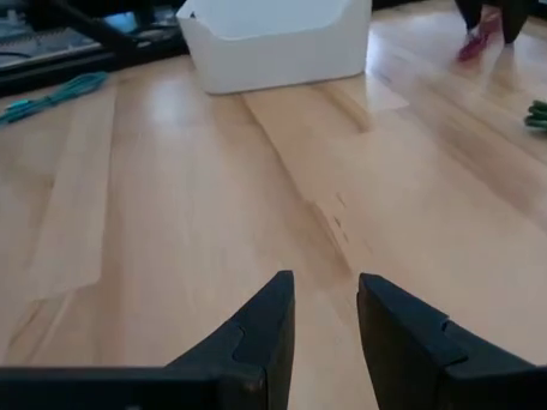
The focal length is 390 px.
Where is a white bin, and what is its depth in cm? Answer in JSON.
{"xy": [265, 43], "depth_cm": 37.7}
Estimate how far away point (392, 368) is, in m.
0.08
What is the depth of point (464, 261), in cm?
20.8
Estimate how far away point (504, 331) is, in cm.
17.6
